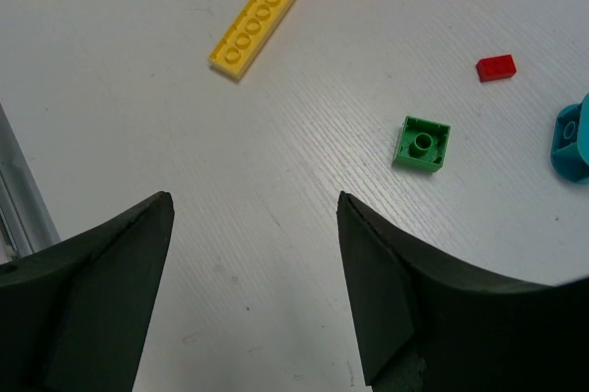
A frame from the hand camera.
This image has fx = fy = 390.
Taking image rows numbered from the bottom, is the row of the green brick at <422, 145> minus the row of the yellow lego brick at <272, 1> negative or positive? -> negative
Suppose someone exchanges the positions of the yellow lego brick at <272, 1> and the green brick at <422, 145>; where would the green brick at <422, 145> sit relative to the yellow lego brick at <272, 1> in the photo, right or left? -> left
If you rotated the image a half turn, which side of the yellow lego brick at <272, 1> would the green brick at <422, 145> be on, right or left? -> left
